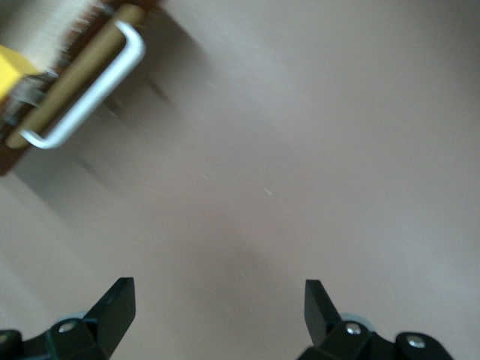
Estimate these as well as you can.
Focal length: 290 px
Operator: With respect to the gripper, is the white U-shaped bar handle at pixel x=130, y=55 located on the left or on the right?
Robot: Left
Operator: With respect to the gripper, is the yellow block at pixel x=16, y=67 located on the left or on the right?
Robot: Left
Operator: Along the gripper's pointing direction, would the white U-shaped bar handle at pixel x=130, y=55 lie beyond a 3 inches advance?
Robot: Yep
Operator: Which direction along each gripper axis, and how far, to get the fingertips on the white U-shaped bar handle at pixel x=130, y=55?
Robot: Left: 4.3 inches, then up: 7.0 inches, then forward: 6.8 inches
